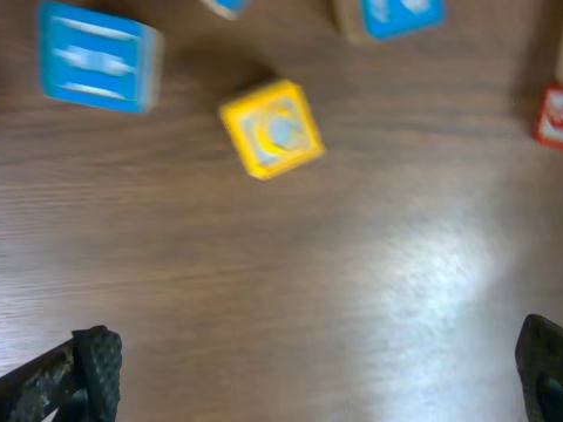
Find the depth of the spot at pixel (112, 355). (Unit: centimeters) 9.3 cm.
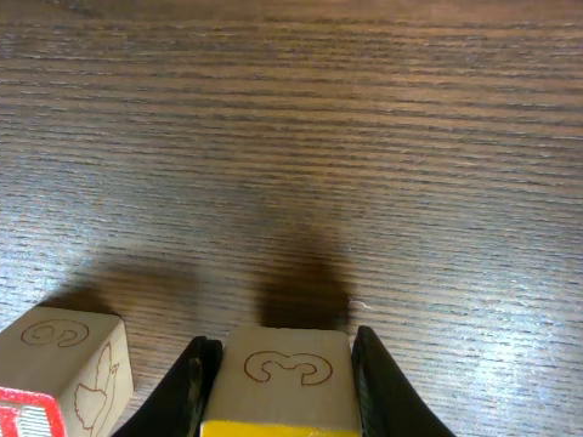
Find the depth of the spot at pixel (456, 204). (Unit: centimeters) 9.1 cm.
